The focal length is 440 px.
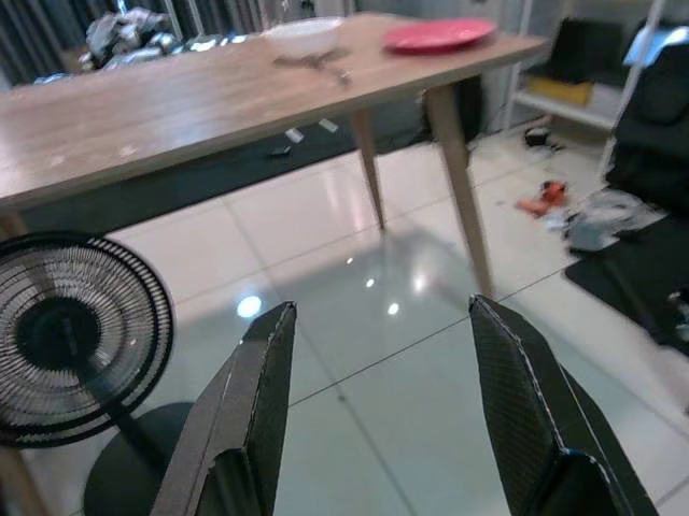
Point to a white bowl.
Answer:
[304, 36]

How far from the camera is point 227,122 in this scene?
1.836 ft

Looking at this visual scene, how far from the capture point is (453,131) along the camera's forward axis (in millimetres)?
795

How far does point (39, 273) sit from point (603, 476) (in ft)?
2.346

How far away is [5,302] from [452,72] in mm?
695

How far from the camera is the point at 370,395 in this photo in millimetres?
964

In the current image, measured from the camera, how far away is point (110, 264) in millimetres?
645

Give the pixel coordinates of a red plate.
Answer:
(439,33)

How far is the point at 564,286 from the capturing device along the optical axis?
116.0cm

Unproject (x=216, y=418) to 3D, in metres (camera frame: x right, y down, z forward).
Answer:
(-0.021, 0.026, 0.070)

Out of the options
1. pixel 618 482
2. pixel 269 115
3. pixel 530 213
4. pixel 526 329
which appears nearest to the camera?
pixel 618 482

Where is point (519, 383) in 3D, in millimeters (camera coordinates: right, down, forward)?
(31, 23, 79)

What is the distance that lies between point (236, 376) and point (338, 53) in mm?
794

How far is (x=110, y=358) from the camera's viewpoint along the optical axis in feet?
2.141

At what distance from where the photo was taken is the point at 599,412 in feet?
0.233

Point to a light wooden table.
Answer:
(163,106)

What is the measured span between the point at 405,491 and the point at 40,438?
23.41 inches

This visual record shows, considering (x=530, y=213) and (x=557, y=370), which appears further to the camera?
(x=530, y=213)

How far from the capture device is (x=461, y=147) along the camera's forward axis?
812 millimetres
